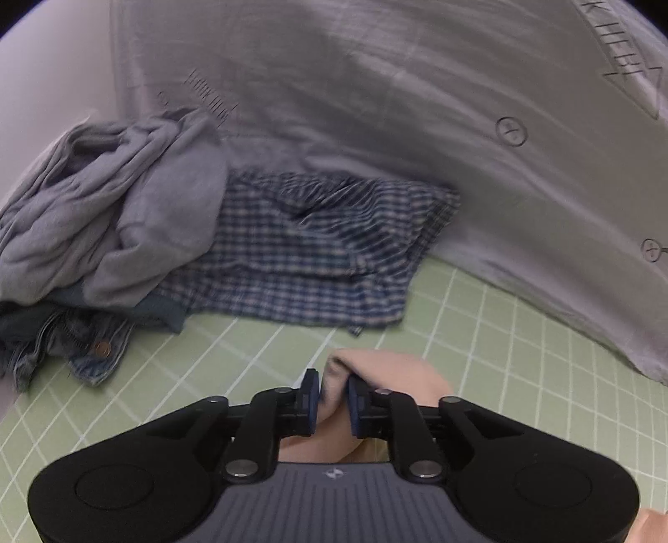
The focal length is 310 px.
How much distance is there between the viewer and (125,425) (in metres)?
0.186

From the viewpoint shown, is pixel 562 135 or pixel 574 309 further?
pixel 574 309

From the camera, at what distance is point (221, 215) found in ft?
0.870

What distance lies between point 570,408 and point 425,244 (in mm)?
229

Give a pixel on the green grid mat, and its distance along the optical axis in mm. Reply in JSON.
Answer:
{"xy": [522, 355], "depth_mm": 253}

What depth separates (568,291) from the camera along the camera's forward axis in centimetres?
27.8

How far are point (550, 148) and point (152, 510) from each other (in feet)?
1.082

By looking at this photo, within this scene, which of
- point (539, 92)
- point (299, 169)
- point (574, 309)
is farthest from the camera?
point (299, 169)

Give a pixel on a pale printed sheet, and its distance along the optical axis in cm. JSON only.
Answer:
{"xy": [417, 104], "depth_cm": 24.4}

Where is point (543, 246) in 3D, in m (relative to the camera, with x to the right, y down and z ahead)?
(0.220, -0.062, 0.269)

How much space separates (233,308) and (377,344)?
0.126m

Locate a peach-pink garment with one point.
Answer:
(388, 371)

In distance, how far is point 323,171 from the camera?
36.3 centimetres

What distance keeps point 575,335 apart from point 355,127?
34.2 cm

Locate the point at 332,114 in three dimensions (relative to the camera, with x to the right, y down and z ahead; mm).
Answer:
(-1, -219, 310)

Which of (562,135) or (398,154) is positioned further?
(398,154)

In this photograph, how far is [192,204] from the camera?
219 millimetres

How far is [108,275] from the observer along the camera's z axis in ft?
0.594

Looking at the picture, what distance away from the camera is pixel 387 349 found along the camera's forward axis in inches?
9.90

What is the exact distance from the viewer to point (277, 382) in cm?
22.5
